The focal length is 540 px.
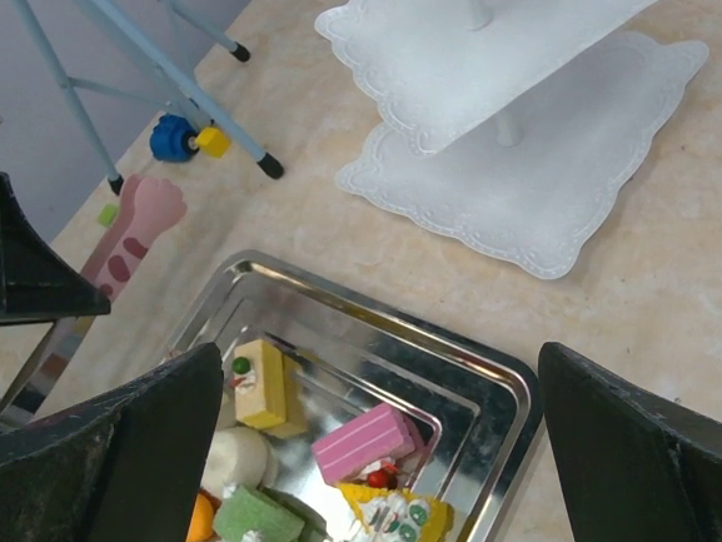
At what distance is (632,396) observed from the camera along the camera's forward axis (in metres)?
0.10

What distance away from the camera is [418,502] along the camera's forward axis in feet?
1.08

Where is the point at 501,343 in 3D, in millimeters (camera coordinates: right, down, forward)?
(105, 54, 398)

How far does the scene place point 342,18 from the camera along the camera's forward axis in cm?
43.1

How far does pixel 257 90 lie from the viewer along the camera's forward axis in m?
0.70

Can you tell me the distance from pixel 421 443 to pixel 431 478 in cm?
2.6

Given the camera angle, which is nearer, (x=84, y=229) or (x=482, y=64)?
(x=482, y=64)

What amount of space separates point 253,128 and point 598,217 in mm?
432

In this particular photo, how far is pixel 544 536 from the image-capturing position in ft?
1.06

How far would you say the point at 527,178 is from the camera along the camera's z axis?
1.484ft

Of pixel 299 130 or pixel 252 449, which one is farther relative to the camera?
pixel 299 130

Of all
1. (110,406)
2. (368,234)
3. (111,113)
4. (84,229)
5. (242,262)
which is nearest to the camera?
(110,406)

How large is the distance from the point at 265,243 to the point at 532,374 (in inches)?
12.01

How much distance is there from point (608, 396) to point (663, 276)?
316 mm

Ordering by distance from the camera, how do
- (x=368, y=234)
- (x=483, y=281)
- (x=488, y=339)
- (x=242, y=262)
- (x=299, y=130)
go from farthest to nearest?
(x=299, y=130) → (x=242, y=262) → (x=368, y=234) → (x=483, y=281) → (x=488, y=339)

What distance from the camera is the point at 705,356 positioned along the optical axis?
333 millimetres

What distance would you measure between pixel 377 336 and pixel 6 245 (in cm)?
27.2

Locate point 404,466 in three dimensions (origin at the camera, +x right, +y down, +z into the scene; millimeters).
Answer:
(32, 139, 381)

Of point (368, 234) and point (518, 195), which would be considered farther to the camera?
point (368, 234)

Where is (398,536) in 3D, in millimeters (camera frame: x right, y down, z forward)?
(23, 161, 324)

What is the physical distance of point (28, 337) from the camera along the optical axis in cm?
65.3

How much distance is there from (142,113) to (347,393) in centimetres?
60.0

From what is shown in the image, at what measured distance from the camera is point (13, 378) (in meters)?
0.62
